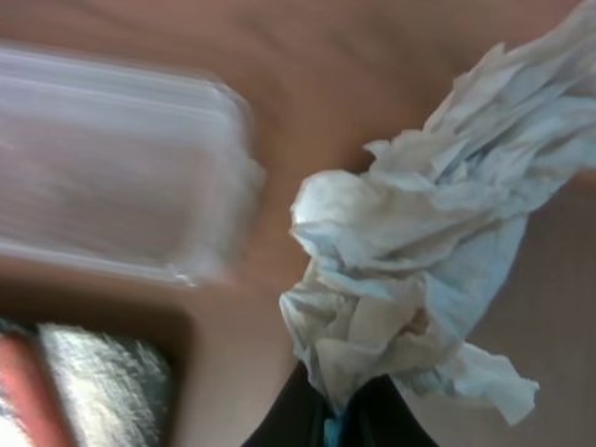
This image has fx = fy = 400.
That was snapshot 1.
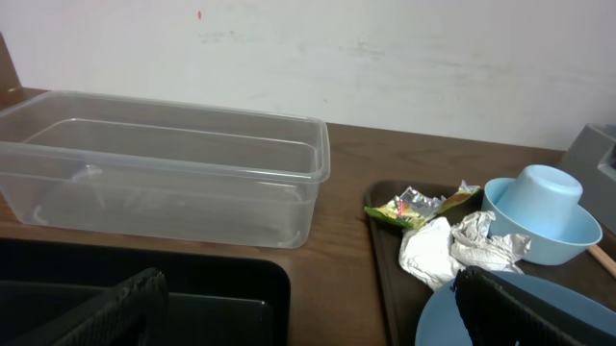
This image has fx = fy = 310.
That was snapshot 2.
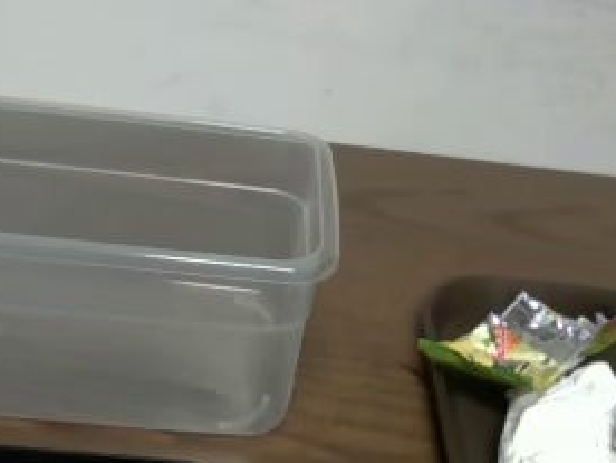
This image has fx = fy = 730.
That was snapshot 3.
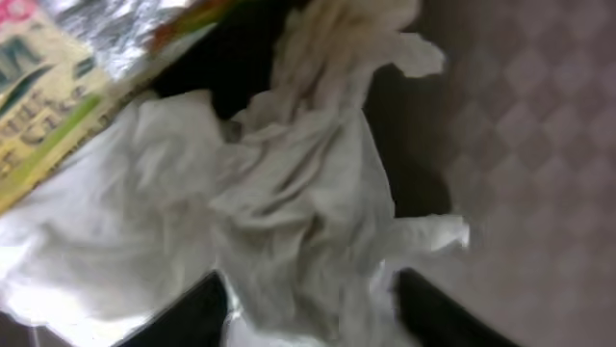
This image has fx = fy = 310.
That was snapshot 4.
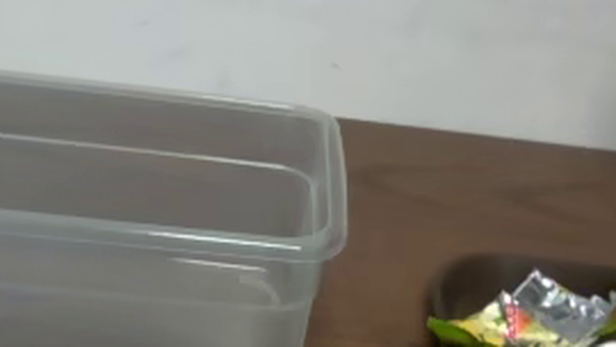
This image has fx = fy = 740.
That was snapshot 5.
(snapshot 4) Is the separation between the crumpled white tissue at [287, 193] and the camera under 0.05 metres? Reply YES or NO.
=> NO.
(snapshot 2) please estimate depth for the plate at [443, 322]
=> About 0.240 metres.
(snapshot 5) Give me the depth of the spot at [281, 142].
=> About 0.379 metres.
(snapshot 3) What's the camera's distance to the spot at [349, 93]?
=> About 0.600 metres.
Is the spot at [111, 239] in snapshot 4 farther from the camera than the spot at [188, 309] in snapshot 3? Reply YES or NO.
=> NO.
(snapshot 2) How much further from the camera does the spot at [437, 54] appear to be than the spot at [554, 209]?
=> About 0.233 metres.
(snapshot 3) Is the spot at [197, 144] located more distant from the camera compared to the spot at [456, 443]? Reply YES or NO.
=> YES.
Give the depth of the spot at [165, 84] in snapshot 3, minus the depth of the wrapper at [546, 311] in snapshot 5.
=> 0.215 metres.
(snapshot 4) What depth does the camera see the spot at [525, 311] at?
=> About 0.130 metres.
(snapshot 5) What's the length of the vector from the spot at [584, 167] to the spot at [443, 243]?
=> About 0.195 metres.
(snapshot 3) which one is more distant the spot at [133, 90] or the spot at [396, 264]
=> The spot at [133, 90].
